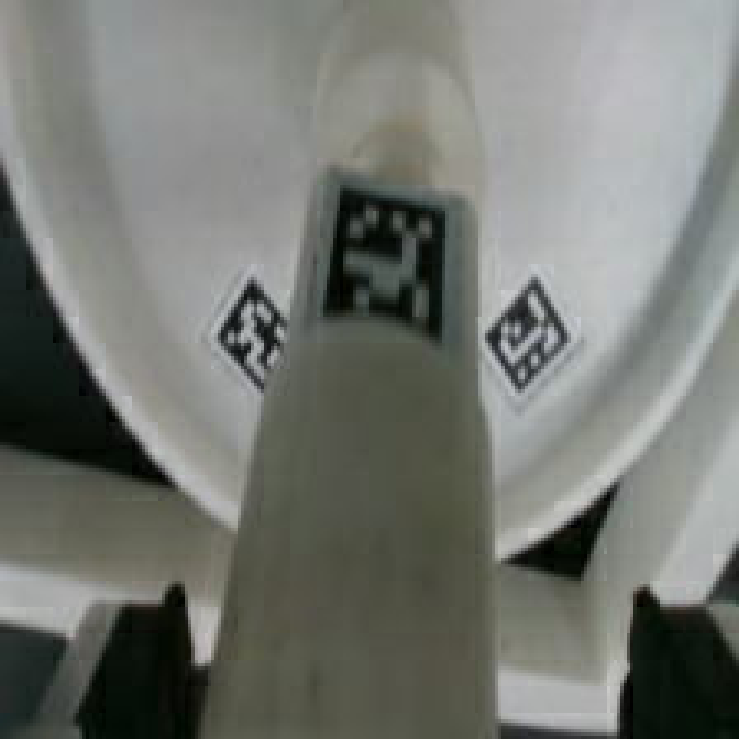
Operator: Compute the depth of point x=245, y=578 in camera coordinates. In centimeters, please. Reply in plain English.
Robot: The camera sees point x=245, y=578 at a depth of 7.2 cm.
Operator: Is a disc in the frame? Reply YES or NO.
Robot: YES.
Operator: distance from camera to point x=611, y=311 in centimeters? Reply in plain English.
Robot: In this image, the depth of point x=611, y=311 is roughly 16.8 cm.
